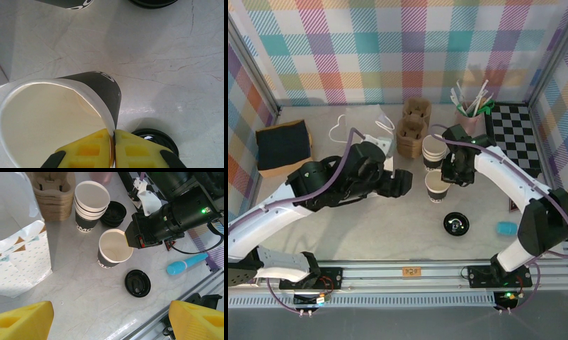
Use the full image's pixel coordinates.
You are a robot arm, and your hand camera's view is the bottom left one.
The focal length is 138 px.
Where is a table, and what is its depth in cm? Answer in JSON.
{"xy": [87, 294], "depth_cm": 40.0}
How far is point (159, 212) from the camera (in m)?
0.239
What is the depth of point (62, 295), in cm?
37.9
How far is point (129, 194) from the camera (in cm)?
29.0
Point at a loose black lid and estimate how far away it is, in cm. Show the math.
Pixel: (137, 283)
Edge pixels: (127, 273), (147, 293)
Span in the image = √((147 - 127)² + (293 - 273)²) = 28 px
Actual span ≈ 9.1 cm
Distance = focal length × actual span / span in the image = 138 × 9.1 / 28 = 44.9 cm
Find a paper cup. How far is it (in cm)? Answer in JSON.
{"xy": [115, 246], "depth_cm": 37.3}
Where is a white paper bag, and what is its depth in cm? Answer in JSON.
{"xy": [21, 252], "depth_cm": 18.4}
